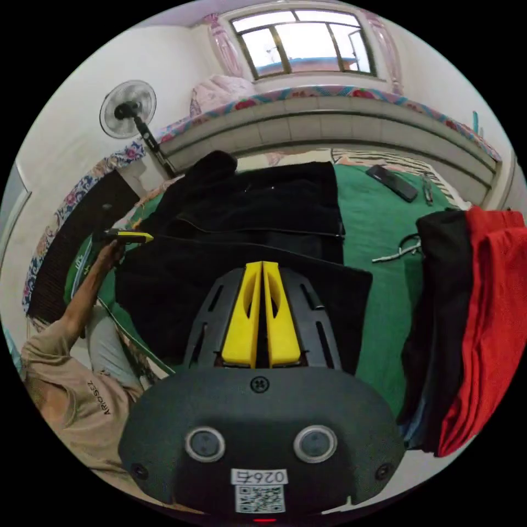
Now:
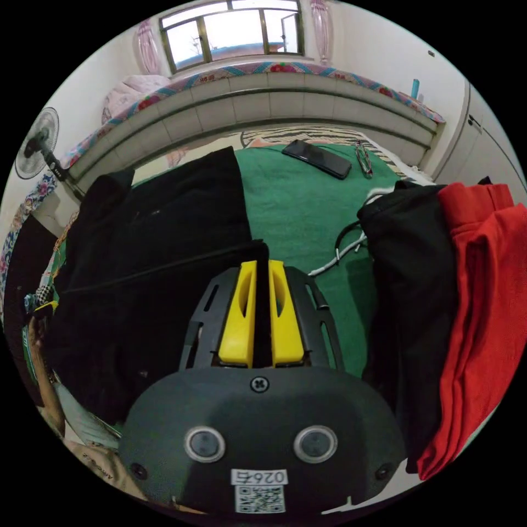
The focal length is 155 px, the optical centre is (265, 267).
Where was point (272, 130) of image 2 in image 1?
[356, 152]
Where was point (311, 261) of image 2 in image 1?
[382, 251]
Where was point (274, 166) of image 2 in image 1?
[359, 182]
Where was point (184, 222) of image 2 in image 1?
[294, 206]
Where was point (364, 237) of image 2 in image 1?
[419, 244]
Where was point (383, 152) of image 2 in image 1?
[445, 185]
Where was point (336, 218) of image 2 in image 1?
[401, 228]
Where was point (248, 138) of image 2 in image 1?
[337, 155]
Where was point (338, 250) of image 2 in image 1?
[401, 249]
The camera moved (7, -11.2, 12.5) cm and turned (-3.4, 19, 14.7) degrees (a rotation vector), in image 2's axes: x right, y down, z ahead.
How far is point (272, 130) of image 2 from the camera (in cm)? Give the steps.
Same point in image 1: (356, 152)
Lens distortion: too large to triangulate
Depth ≈ 57.8 cm
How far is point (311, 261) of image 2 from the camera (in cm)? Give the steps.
Same point in image 1: (382, 251)
Lens distortion: too large to triangulate
Depth ≈ 28.5 cm
